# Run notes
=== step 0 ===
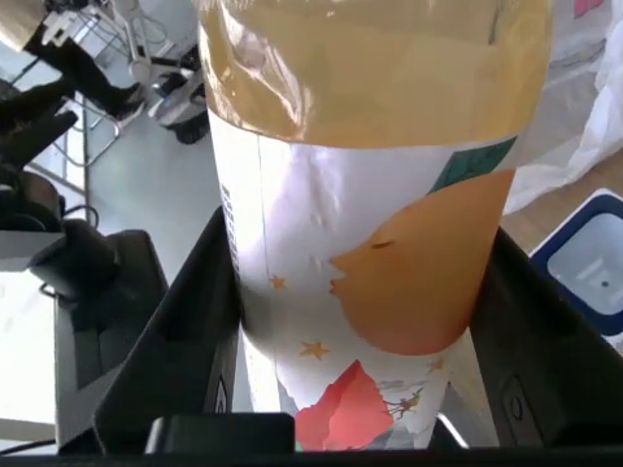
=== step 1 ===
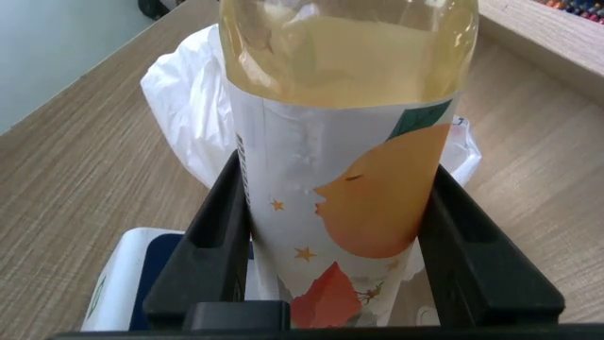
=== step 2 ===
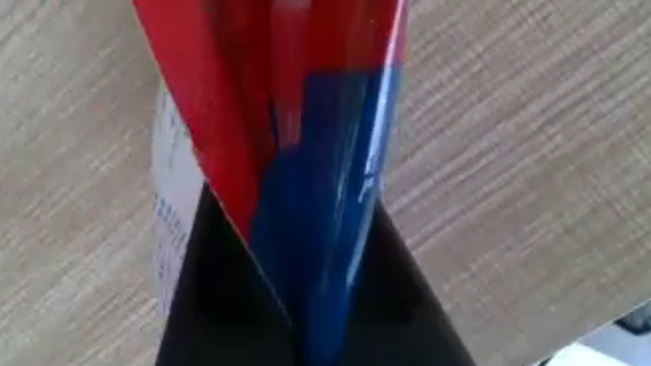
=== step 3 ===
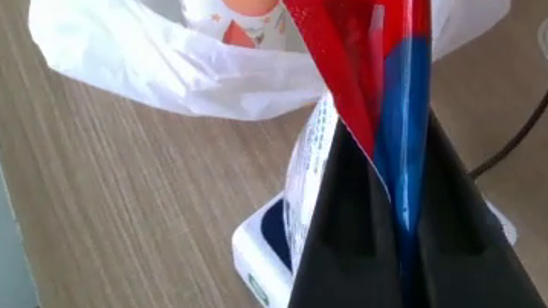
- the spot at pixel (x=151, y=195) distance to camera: 31.1 cm
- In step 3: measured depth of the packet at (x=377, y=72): 8.8 cm
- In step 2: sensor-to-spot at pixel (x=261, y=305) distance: 8.4 cm
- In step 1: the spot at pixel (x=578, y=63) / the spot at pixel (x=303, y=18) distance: 23.6 cm
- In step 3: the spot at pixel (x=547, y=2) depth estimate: 37.5 cm
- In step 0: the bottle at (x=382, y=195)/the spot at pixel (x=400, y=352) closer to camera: the bottle at (x=382, y=195)
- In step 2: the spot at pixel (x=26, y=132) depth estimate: 20.4 cm
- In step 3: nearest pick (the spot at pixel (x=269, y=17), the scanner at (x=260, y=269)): the scanner at (x=260, y=269)
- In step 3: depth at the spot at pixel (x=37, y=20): 32.1 cm
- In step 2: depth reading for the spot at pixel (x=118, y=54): 19.4 cm
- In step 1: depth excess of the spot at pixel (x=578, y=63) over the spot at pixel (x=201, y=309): 14.1 cm
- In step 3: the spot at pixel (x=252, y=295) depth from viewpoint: 27.9 cm
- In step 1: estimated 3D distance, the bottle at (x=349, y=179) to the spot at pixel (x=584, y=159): 37.7 cm
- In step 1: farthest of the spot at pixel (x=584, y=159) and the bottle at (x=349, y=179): the spot at pixel (x=584, y=159)
